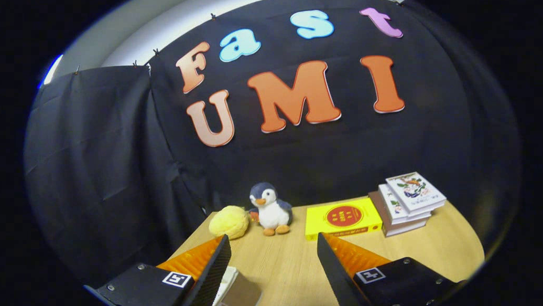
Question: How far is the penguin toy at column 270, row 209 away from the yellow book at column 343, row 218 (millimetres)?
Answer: 261 mm

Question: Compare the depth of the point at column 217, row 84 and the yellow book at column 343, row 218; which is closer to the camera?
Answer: the yellow book at column 343, row 218

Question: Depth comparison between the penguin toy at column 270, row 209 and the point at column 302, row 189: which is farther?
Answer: the point at column 302, row 189

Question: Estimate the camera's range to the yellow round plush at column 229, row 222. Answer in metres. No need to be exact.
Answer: 0.57 m

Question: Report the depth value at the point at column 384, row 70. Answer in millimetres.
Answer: 524 mm

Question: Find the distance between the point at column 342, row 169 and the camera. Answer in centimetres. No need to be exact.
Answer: 70 cm

